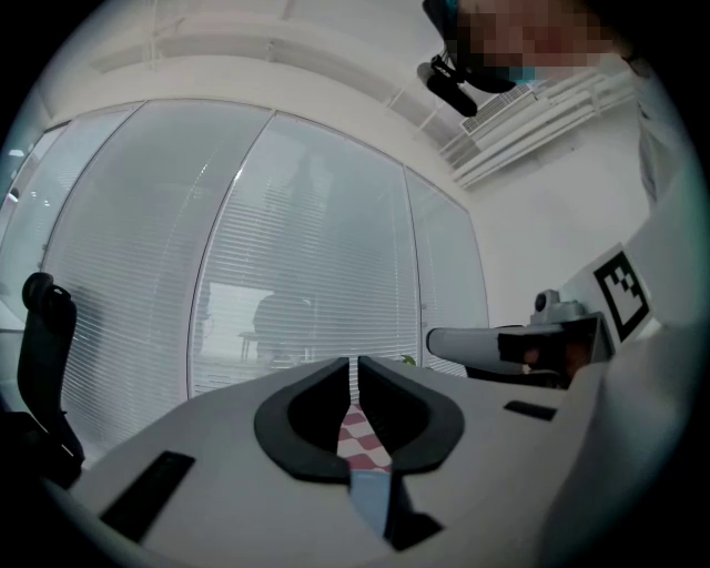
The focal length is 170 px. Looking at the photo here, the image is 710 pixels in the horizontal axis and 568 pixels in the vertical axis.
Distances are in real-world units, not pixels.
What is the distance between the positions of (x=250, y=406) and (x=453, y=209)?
1.96 metres

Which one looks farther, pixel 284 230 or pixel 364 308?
pixel 364 308

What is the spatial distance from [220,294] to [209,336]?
0.15m

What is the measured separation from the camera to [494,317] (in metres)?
1.40

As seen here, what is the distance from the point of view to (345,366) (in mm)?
97

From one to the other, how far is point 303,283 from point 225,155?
736mm

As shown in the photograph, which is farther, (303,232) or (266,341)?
(303,232)

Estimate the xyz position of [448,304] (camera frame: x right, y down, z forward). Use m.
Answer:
(0.682, 0.174, 1.101)

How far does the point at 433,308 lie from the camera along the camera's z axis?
100.6cm

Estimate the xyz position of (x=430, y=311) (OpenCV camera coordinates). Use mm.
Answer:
(486, 194, 988)

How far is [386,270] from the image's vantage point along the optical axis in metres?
0.89

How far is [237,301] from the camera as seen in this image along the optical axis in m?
0.53

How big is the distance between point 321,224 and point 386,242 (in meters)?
0.39

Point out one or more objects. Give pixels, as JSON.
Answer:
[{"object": "cloth", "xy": [361, 436]}]

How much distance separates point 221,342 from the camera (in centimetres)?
47.3

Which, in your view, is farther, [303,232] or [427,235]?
[427,235]

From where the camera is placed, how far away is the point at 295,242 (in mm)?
679

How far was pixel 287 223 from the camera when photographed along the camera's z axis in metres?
0.68
